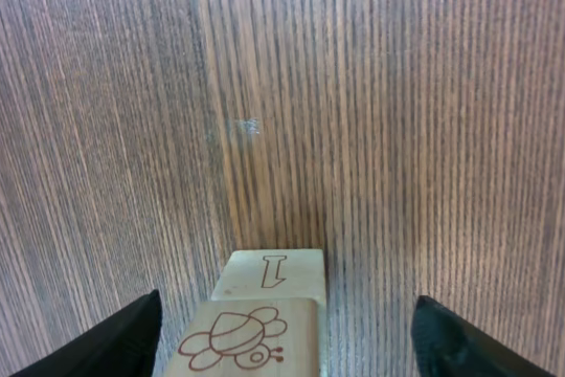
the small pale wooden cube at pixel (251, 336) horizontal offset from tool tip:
0.7 centimetres left
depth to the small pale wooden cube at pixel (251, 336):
7.3 centimetres
